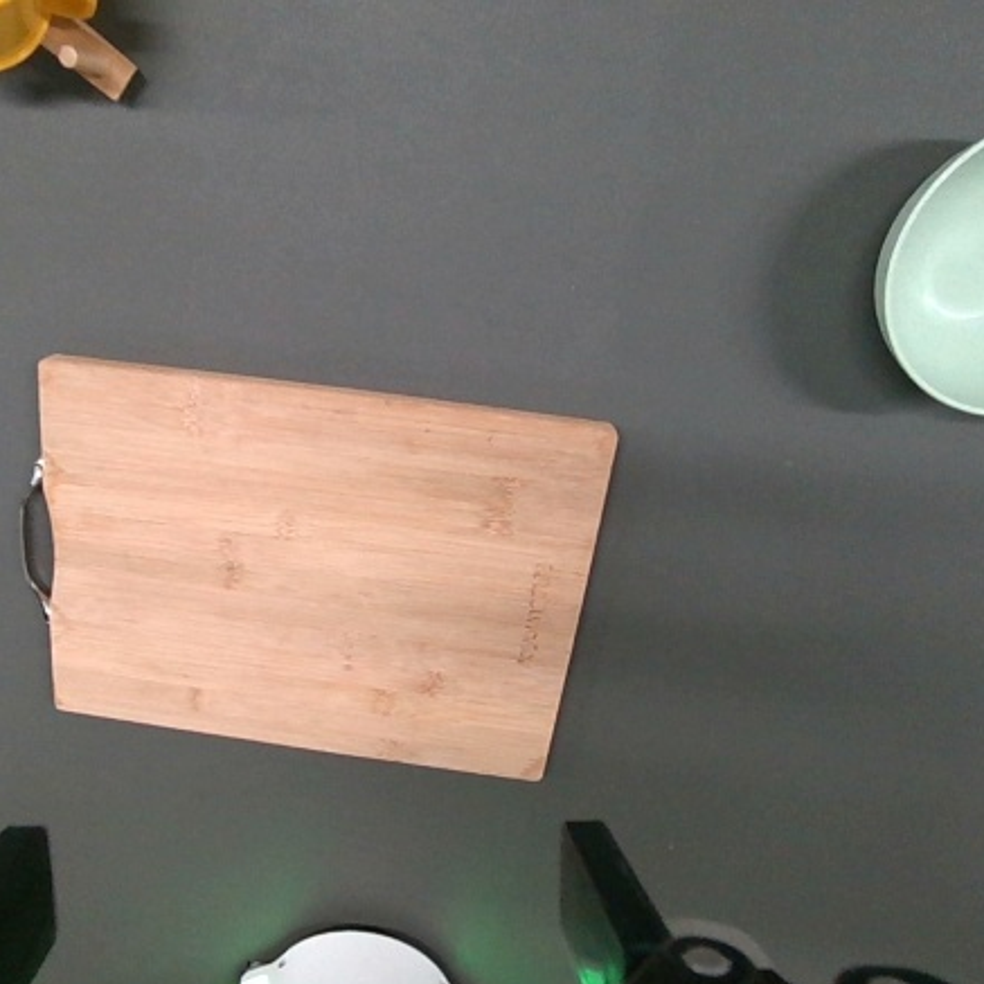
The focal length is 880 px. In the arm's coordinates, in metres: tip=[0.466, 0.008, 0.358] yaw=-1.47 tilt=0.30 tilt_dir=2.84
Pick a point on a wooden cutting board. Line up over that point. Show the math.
Wooden cutting board: at (320, 568)
Spot straight below the gripper: (418, 439)
Gap right in the picture: about -0.058 m
Gap up in the picture: about -0.081 m
Picture right, in the arm's axes = (cos(yaw), sin(yaw)) = (cos(-1.47), sin(-1.47)) = (0.101, -0.995)
Picture up, in the arm's axes = (-sin(yaw), cos(yaw)) = (0.995, 0.101)
Move = gap right * picture right + gap up * picture up = -0.058 * (0.101, -0.995) + (-0.081) * (0.995, 0.101) = (-0.086, 0.050) m
Target = tip + move = (0.466, 0.008) + (-0.086, 0.050) = (0.380, 0.058) m
Length of the move = sqrt((-0.086)^2 + 0.050^2) = 0.099 m
Lined up to begin with (within 0.02 m)? 0.099 >= 0.02, so no
